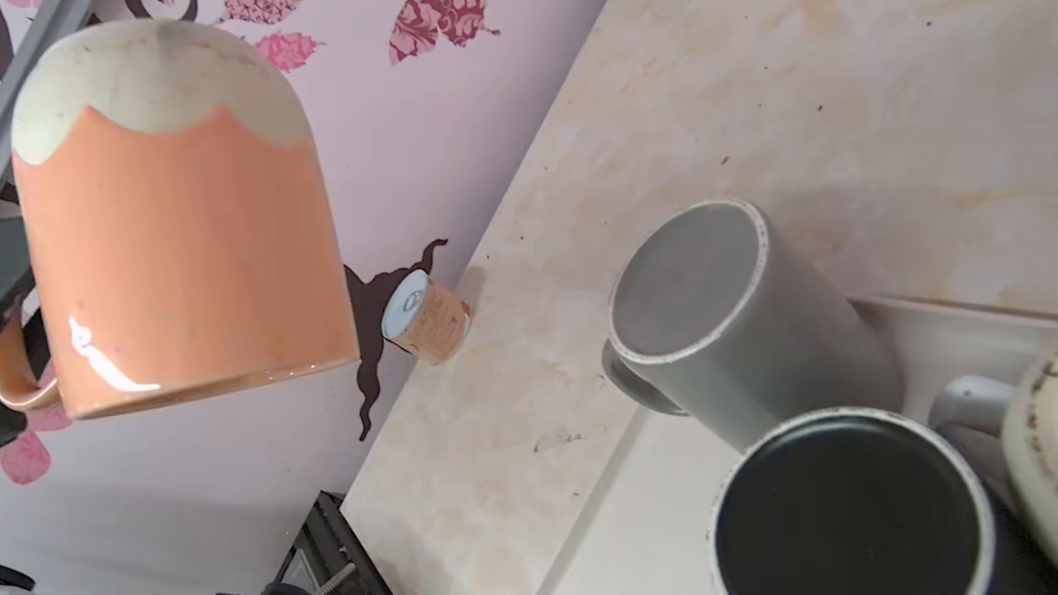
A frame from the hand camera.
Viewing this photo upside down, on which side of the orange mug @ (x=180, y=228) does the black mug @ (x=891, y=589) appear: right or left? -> left
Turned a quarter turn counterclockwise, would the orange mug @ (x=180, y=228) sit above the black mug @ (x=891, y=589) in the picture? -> no
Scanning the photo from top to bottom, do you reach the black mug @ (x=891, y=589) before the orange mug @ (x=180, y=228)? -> no
